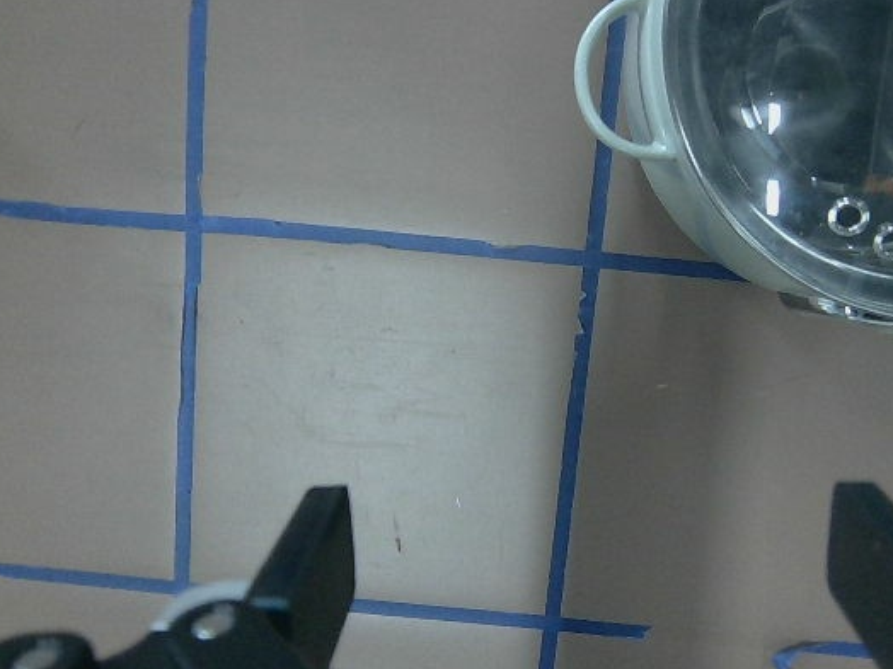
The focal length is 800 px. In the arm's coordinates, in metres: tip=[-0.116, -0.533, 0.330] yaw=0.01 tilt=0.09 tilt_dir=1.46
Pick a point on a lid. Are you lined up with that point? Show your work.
Lid: pixel (864, 74)
Spot straight below the gripper: (558, 314)
Error right in the image ≈ 0.156 m
Error up in the image ≈ 0.128 m
Image right, in the arm's axes = (cos(yaw), sin(yaw)) = (cos(0.01), sin(0.01)) = (1.000, 0.010)
Image up, in the arm's axes = (-sin(yaw), cos(yaw)) = (-0.010, 1.000)
Move = error right · image right + error up · image up = 0.156 · (1.000, 0.010) + 0.128 · (-0.010, 1.000) = (0.155, 0.130) m
Goal = tip + move = (-0.116, -0.533) + (0.155, 0.130) = (0.039, -0.403) m
Distance to move = √(0.155² + 0.130²) = 0.202 m
Lined up (within 0.02 m)? 0.202 ≥ 0.02, so no
